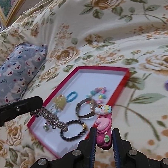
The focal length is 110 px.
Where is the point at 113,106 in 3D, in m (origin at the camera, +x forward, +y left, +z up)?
(0.257, -0.068, -0.053)

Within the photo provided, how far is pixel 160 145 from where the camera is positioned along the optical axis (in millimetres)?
131

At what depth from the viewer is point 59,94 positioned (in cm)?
39.7

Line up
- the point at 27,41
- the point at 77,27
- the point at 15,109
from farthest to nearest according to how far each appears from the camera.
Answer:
the point at 27,41, the point at 77,27, the point at 15,109

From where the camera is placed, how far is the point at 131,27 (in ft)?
1.523

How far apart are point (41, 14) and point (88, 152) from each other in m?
0.966

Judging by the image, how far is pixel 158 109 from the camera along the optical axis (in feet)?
0.620

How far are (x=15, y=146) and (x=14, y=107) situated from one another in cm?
34.5

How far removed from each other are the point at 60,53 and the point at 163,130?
2.257 ft

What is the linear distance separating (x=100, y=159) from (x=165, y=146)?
0.115 metres

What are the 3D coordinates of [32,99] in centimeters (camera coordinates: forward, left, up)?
(15.0, 7.3, -2.0)

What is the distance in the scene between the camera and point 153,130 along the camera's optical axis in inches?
6.33

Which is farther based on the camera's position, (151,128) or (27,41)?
(27,41)

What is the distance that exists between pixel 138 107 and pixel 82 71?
277 mm

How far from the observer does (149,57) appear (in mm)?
328

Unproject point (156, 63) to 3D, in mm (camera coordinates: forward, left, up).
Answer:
(290, -212, 70)

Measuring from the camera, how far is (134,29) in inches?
18.26

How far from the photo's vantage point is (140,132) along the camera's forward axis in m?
0.172

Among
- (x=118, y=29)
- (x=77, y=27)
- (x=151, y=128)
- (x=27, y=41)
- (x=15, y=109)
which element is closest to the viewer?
(x=15, y=109)

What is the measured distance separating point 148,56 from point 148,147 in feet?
0.984

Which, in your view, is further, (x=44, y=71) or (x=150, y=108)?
(x=44, y=71)

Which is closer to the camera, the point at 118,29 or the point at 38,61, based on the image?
the point at 118,29

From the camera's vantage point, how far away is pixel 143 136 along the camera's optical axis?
161 mm
